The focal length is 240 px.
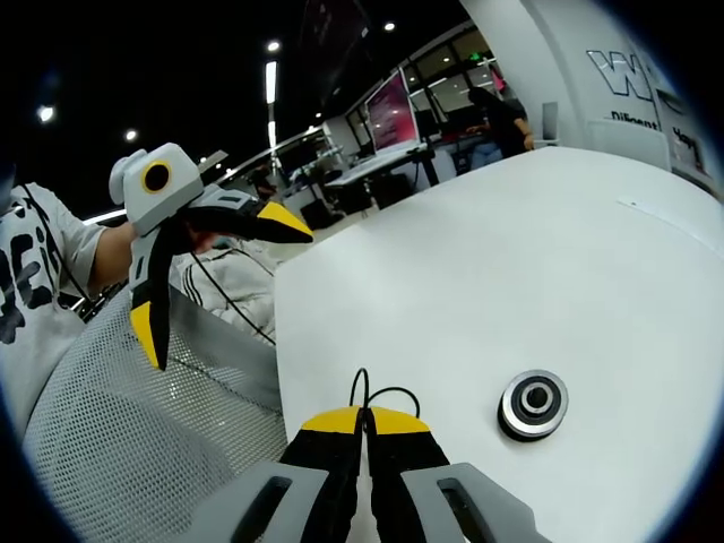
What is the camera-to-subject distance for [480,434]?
11.2cm

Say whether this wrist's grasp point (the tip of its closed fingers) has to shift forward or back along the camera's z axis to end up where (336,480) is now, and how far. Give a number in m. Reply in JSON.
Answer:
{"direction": "back", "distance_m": 0.075}

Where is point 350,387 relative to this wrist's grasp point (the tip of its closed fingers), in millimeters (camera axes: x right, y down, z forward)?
(-16, 19, 58)

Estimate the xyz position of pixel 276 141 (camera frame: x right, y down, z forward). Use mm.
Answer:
(-1836, -3043, 4076)

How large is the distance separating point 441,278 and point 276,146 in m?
5.265

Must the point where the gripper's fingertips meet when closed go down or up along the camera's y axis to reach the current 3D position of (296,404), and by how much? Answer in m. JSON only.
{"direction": "down", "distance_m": 0.040}

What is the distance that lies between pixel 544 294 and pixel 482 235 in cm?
14.3

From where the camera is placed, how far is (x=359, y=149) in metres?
4.564

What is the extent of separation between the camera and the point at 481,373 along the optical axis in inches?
5.77

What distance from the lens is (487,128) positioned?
1583 millimetres

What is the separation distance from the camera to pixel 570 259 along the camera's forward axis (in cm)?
18.5

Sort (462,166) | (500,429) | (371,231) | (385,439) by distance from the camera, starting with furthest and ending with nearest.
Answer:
1. (462,166)
2. (371,231)
3. (500,429)
4. (385,439)

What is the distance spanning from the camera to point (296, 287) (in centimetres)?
38.5

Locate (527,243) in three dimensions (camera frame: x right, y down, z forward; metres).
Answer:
(0.197, -0.054, 0.238)

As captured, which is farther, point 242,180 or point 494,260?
point 242,180

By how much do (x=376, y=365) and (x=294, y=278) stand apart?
27.8 centimetres

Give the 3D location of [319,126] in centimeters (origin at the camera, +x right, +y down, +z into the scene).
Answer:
(-97.2, -348.2, 423.6)

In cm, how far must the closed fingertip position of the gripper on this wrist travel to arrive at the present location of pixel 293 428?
9.1

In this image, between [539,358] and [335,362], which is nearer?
[539,358]

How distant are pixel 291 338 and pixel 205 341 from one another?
103mm

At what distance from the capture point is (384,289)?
0.282m

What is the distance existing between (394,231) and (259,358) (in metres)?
0.301

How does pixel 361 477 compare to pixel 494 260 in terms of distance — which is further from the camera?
pixel 494 260

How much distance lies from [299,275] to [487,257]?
1.028 feet

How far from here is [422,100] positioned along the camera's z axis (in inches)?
121.35

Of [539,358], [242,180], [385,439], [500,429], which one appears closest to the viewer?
[385,439]

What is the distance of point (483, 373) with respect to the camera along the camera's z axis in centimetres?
14.6
